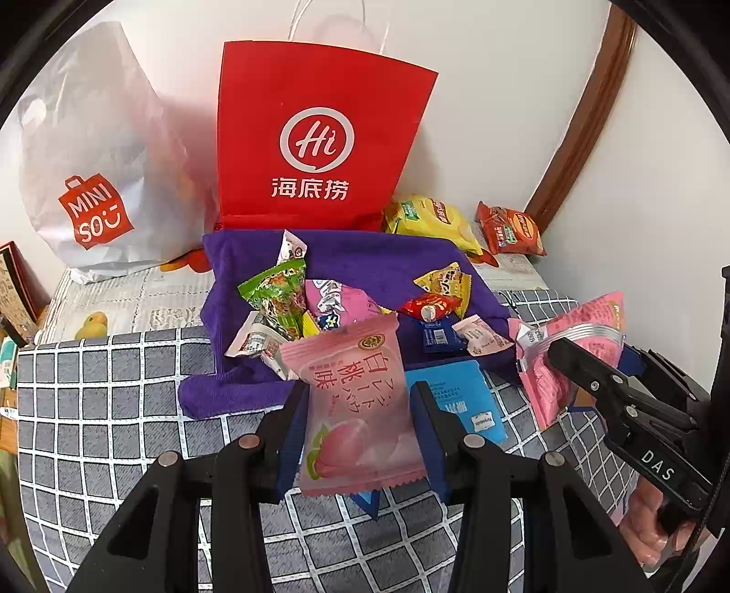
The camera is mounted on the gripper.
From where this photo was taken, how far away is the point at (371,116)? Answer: 0.253m
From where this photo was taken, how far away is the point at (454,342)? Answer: 0.305m
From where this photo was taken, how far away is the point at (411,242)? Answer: 0.398m
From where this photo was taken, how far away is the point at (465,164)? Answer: 0.470m
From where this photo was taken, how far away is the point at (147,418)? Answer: 0.190m
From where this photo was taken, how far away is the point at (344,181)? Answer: 0.320m
